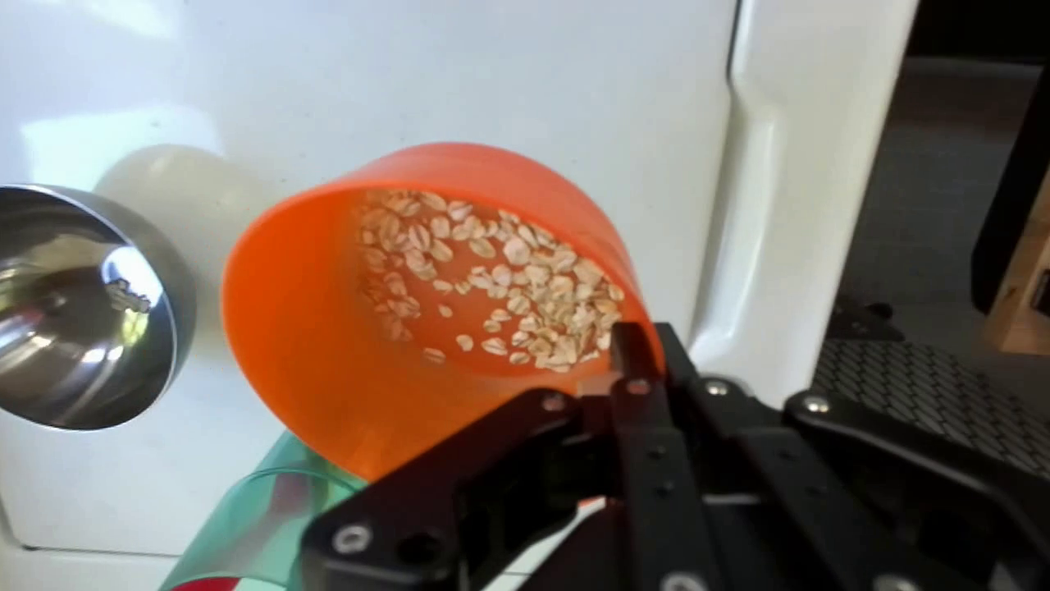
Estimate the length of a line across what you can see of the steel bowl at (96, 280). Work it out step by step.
True span ≈ 11.3 cm
Opposite edges: (97, 196), (97, 428)
Apparent span = 428 − 196 = 232 px
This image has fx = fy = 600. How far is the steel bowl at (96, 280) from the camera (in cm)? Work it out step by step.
Distance = focal length × true span ÷ apparent span = 600 × 11.3 ÷ 232 = 29.2 cm
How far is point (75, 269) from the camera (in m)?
0.312
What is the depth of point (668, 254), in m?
0.330
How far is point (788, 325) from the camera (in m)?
0.346
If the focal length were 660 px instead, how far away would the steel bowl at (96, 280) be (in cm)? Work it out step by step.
Distance = focal length × true span ÷ apparent span = 660 × 11.3 ÷ 232 = 32.1 cm
